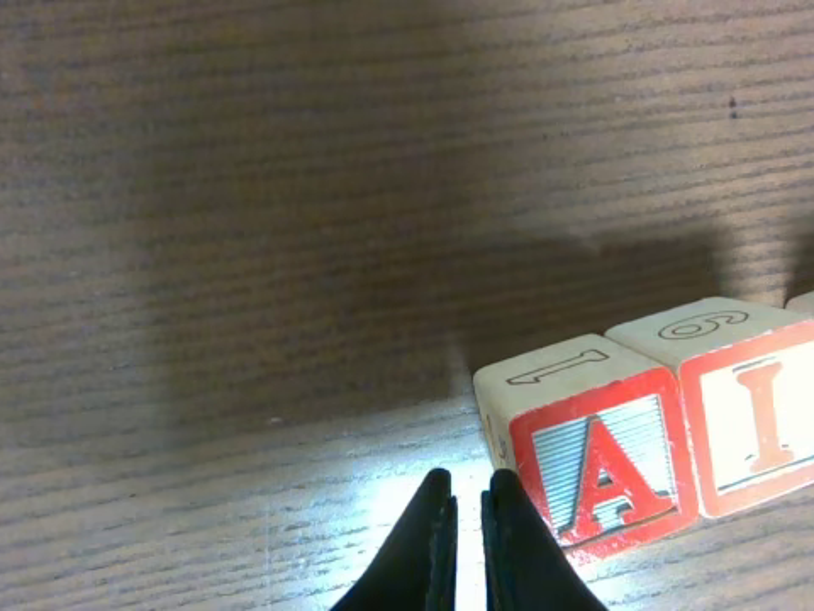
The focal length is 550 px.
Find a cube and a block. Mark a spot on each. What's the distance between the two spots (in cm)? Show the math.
Cube: pixel (580, 399), depth: about 8.9 cm
Block: pixel (745, 350), depth: about 9.3 cm
Gap in the image plane: about 3.0 cm
Depth gap = 9.3 - 8.9 = 0.4 cm
Straight-line distance = sqrt(gap in the image plane^2 + depth gap^2) = sqrt(3.0^2 + 0.4^2) = 3.0 cm
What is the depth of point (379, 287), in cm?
11.1
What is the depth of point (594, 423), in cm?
9.0
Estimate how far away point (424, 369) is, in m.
0.115
